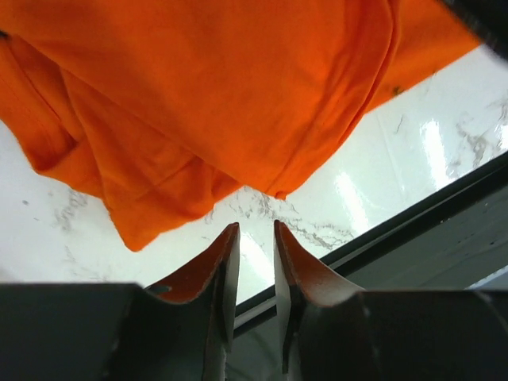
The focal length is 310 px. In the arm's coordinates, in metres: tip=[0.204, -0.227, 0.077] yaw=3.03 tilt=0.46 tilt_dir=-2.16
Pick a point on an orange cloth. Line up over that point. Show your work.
Orange cloth: pixel (157, 106)
Spot straight below the gripper: (236, 183)
Offset right in the image ≈ -0.041 m
Offset up in the image ≈ 0.051 m
Image right, in the arm's axes = (cos(yaw), sin(yaw)) = (cos(3.03), sin(3.03)) = (-0.994, 0.111)
Image up, in the arm's axes = (-sin(yaw), cos(yaw)) = (-0.111, -0.994)
Move = offset right × image right + offset up × image up = -0.041 × (-0.994, 0.111) + 0.051 × (-0.111, -0.994) = (0.035, -0.055) m
Goal = tip + move = (0.204, -0.227) + (0.035, -0.055) = (0.239, -0.282) m
Distance to move = √(0.035² + (-0.055)²) = 0.065 m
Lined up before the move (within 0.02 m)? 0.065 ≥ 0.02, so no
